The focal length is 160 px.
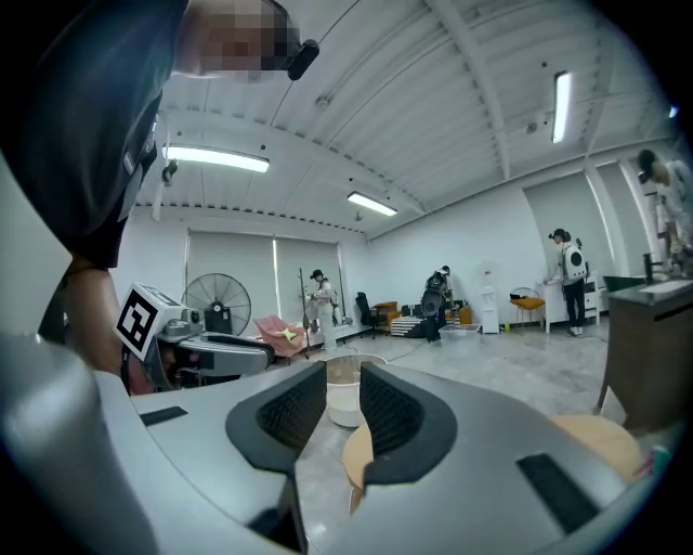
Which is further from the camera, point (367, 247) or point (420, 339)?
point (367, 247)

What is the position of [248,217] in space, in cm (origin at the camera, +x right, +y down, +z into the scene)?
(-178.9, -123.3, 270.3)

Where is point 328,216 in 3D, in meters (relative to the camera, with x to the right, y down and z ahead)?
(-0.332, -1.455, 3.413)

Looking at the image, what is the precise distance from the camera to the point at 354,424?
94.2cm

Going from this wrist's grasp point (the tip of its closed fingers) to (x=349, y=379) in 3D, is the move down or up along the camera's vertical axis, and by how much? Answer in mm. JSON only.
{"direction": "down", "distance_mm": 795}

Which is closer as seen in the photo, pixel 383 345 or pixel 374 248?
pixel 383 345

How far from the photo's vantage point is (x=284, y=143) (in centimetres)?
137.2

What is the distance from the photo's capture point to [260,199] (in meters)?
2.447

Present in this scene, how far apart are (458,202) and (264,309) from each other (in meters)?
4.468

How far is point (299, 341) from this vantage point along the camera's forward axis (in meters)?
2.507

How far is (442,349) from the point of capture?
2188 millimetres

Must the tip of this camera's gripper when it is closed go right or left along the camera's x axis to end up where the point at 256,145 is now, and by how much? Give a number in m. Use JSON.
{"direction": "left", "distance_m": 1.007}

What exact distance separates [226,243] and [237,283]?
1.616 meters

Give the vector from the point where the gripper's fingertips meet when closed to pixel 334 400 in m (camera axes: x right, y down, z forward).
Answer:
(-0.061, 0.769, 0.896)

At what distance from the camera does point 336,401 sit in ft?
3.270

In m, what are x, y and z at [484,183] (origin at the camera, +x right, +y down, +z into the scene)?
(2.601, -1.836, 2.195)

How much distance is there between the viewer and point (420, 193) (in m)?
2.807

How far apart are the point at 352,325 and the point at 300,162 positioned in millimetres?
3442

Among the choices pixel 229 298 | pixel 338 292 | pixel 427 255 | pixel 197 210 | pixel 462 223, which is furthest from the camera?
pixel 338 292

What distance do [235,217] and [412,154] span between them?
3073 millimetres

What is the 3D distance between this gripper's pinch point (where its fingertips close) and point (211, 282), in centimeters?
194.4

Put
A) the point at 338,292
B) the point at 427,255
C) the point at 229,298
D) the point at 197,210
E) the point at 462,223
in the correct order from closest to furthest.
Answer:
1. the point at 229,298
2. the point at 197,210
3. the point at 462,223
4. the point at 427,255
5. the point at 338,292

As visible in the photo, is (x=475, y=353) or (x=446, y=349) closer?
(x=475, y=353)

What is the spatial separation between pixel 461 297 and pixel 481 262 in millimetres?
786

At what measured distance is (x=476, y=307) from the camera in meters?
2.617

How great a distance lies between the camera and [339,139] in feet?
5.127

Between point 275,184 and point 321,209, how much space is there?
43.22 inches
